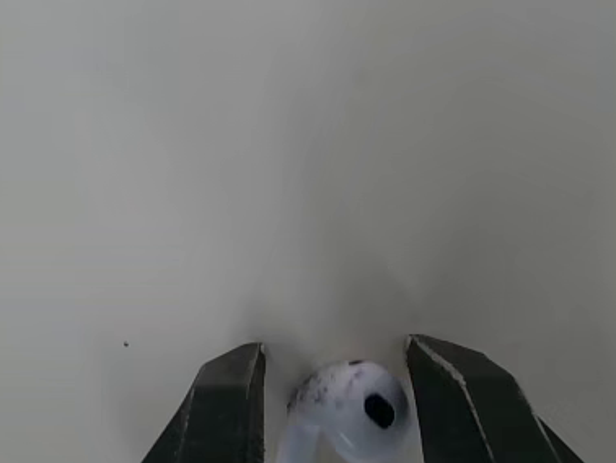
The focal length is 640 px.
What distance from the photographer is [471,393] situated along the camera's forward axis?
73mm

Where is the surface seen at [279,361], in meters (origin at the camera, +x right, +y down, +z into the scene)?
(-0.005, 0.021, 0.102)

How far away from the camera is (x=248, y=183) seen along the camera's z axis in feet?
0.312

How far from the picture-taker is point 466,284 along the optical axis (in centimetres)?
10.0

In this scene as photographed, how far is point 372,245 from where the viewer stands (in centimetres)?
9.8

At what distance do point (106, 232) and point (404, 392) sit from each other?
5.0 centimetres

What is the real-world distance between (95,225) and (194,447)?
42mm

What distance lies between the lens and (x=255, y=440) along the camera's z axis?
2.86 inches

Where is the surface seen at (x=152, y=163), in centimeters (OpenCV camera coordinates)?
(-2.3, -1.0, 9.4)

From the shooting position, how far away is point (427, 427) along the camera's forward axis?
3.28 inches

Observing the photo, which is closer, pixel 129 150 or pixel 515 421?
pixel 515 421

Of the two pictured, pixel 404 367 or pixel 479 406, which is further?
pixel 404 367

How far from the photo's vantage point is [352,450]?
0.090 meters

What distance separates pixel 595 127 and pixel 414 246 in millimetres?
31

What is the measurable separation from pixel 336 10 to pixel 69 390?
0.071 m

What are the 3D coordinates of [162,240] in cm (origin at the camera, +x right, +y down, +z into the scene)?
(-2.2, 0.1, 9.6)

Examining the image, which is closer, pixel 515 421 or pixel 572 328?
pixel 515 421

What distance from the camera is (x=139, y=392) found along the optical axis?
3.97 inches

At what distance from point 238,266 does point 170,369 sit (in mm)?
21

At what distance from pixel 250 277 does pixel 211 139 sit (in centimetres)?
2.2

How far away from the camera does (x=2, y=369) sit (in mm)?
99
